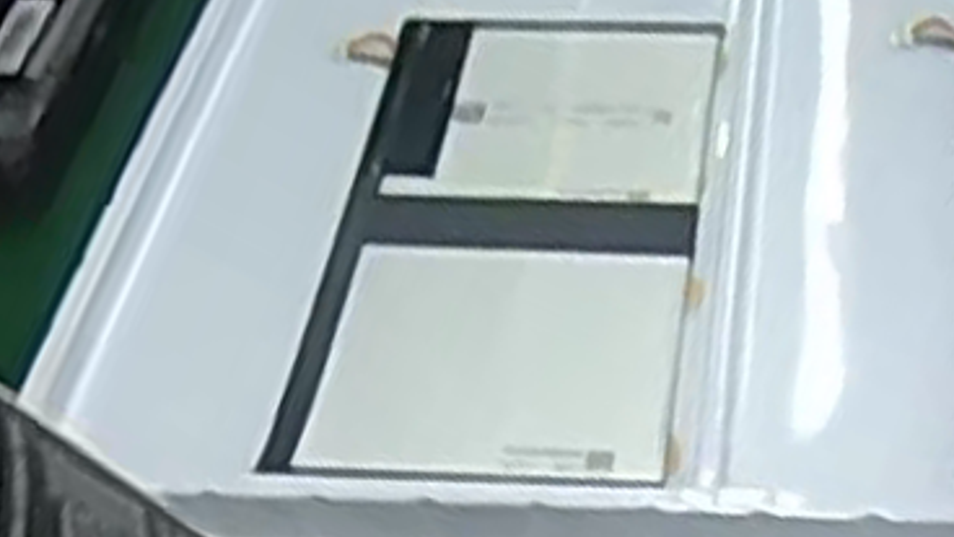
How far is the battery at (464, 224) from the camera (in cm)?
46.7
